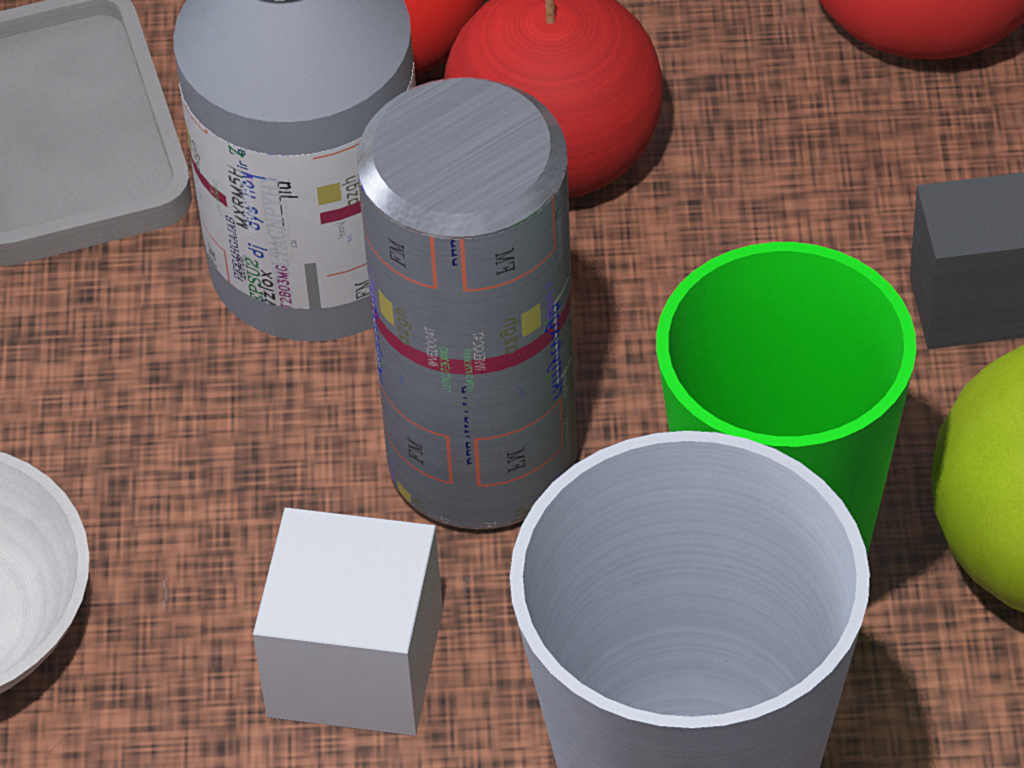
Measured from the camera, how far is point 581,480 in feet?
2.942

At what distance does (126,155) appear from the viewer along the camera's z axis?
43.48 inches

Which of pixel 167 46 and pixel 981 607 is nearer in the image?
pixel 981 607

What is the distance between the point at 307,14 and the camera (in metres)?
0.980

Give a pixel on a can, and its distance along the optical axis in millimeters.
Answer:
(470, 297), 935 millimeters

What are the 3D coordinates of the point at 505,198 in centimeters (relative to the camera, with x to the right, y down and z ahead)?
(-0.2, -4.6, 91.8)

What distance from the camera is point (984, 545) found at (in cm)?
96.0

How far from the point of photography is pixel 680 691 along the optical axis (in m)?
0.968

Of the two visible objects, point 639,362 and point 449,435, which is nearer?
point 449,435

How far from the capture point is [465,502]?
1006 millimetres

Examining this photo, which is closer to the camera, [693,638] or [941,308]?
[693,638]

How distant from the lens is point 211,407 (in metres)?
1.050

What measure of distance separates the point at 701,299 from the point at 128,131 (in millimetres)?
239

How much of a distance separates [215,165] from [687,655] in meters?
0.191

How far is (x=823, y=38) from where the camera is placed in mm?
1128

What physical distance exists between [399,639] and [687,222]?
19.3cm

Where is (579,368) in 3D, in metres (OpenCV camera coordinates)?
(0.019, -0.004, 1.054)

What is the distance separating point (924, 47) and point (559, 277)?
191 millimetres
